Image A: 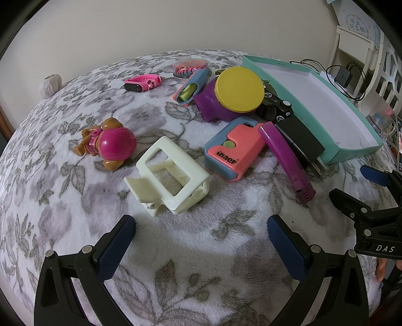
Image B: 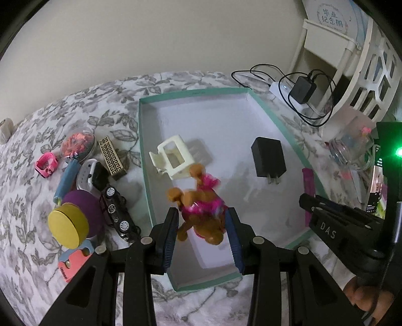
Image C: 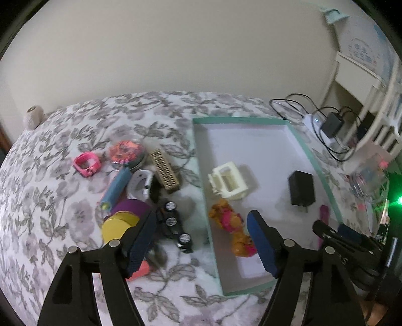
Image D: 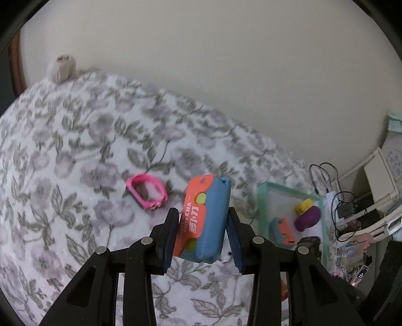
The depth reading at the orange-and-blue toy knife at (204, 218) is 10.6 cm.
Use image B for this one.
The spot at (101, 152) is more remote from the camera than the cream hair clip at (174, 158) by 2.9 cm.
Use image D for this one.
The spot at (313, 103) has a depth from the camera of 32.9 cm.
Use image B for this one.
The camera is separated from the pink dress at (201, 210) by 11.3 cm.
